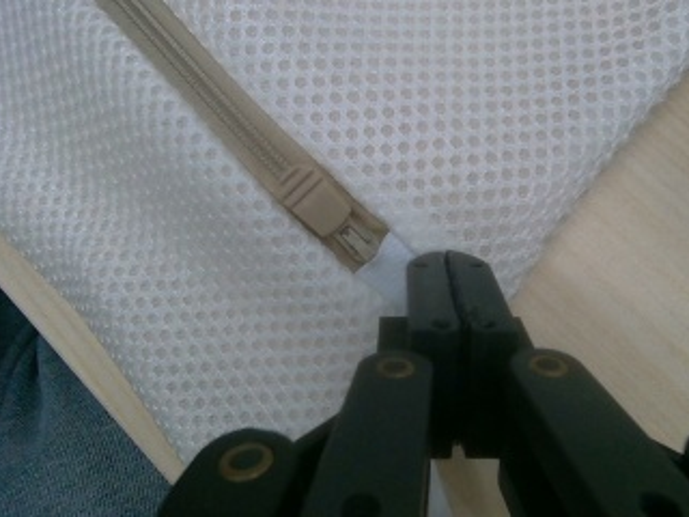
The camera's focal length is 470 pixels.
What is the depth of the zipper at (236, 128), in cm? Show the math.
Physical span ≈ 1.2 cm
Endpoints: (224, 141), (260, 106)
Span in pixels = √((260 - 224)² + (141 - 106)²) = 50 px
Distance = focal length · physical span / span in pixels = 470 · 1.2 / 50 = 11.3 cm
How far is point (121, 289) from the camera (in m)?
0.117
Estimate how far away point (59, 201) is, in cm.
12.2
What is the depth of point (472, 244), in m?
0.099
